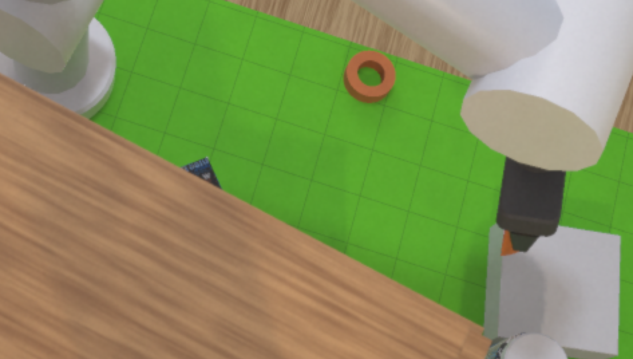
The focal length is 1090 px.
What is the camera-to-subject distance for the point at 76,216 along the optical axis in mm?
462

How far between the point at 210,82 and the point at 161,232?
2.527 ft

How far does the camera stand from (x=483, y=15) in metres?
0.757

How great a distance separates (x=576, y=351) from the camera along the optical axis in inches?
46.17

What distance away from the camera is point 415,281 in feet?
3.930

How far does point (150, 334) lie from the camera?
0.452 m

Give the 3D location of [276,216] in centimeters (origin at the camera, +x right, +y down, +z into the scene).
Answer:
(-4.4, 4.0, 119.0)

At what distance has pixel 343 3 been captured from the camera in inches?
90.68

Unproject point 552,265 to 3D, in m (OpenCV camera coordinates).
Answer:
(0.250, 0.092, 1.183)

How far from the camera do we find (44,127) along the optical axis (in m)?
0.471

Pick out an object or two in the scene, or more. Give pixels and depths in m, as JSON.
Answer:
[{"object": "box", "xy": [557, 291], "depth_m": 1.175}]

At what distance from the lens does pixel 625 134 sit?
4.274ft
